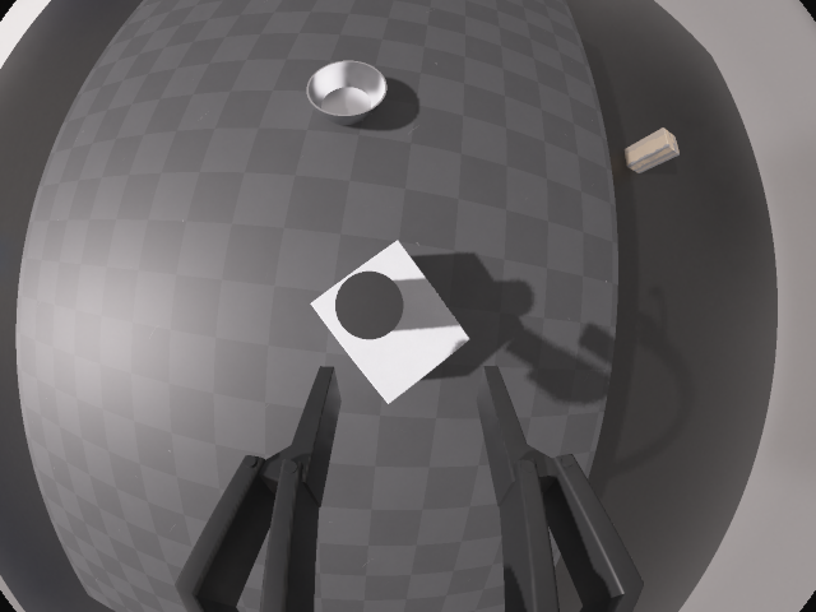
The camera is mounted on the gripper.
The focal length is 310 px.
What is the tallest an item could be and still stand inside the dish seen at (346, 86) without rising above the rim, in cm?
Around 3 cm.
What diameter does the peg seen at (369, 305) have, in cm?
Around 3 cm.
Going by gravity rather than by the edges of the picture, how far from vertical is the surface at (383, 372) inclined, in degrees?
Around 90°.
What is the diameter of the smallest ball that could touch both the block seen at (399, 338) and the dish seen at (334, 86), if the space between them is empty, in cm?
Around 13 cm.
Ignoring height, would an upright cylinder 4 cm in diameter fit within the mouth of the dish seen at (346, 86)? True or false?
True.
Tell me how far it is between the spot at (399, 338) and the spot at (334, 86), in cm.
Around 27 cm.
